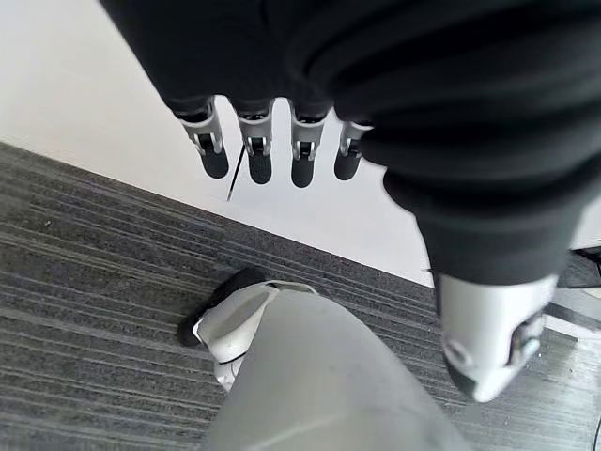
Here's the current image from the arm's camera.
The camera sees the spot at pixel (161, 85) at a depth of 8.1 cm.
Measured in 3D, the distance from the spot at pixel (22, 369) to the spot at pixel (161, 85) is 63.9 cm.
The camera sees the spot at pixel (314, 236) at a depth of 58.2 cm.
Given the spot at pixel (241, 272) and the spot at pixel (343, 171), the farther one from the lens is the spot at pixel (241, 272).
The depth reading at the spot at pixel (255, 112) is 12.3 cm.
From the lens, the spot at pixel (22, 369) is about 47.8 cm away.
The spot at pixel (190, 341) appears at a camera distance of 55.3 cm.
